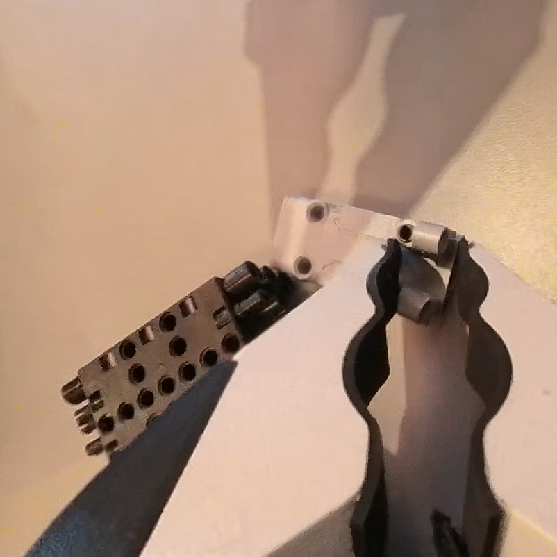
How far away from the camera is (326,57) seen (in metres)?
0.187

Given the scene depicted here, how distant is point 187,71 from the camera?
21.8cm

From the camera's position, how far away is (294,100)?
0.629ft

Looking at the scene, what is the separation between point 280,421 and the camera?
0.277ft

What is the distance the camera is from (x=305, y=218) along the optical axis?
0.168 metres

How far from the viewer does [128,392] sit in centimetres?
17.7

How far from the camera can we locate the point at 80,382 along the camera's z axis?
0.617ft

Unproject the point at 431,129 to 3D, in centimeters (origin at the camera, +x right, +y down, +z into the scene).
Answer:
(4.7, -4.4, 16.3)

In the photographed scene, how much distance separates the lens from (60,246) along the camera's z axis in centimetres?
24.0

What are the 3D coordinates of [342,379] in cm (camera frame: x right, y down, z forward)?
(1.1, 1.7, 9.0)

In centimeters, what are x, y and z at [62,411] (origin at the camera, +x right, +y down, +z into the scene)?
(-7.2, 4.9, 22.7)

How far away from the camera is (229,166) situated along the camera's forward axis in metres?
0.202
